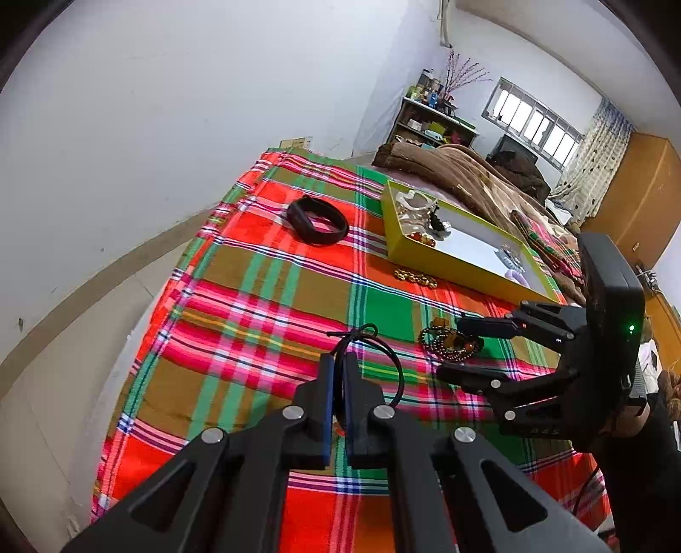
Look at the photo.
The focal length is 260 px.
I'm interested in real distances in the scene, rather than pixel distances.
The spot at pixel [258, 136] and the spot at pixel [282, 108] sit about 163 millimeters from each other.
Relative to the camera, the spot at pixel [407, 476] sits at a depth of 50 millimeters.
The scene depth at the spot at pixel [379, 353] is 183 millimeters.
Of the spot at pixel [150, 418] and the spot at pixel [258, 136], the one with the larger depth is the spot at pixel [258, 136].
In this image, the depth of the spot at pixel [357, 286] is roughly 219 millimeters.
